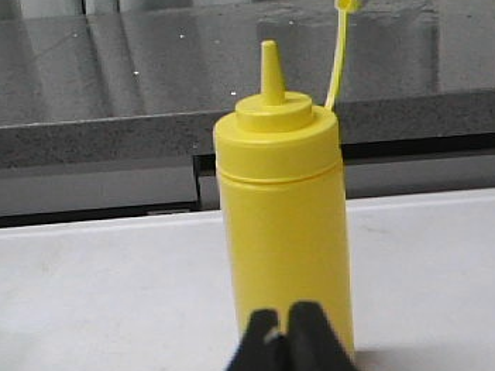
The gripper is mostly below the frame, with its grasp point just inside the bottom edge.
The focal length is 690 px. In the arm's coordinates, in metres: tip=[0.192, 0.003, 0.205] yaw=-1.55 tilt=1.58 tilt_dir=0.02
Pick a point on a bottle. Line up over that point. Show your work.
Bottle: at (278, 143)
Spot straight below the gripper: below the image
Error right in the image ≈ -0.009 m
Error up in the image ≈ 0.196 m
Image right, in the arm's axes = (cos(yaw), sin(yaw)) = (cos(-1.55), sin(-1.55)) = (0.021, -1.000)
Image up, in the arm's axes = (-sin(yaw), cos(yaw)) = (1.000, 0.021)
Move = error right × image right + error up × image up = -0.009 × (0.021, -1.000) + 0.196 × (1.000, 0.021) = (0.196, 0.013) m
Goal = tip + move = (0.192, 0.003) + (0.196, 0.013) = (0.388, 0.016) m
Distance to move = √(0.196² + 0.013²) = 0.196 m
Lined up already (within 0.02 m)? 0.196 ≥ 0.02, so no
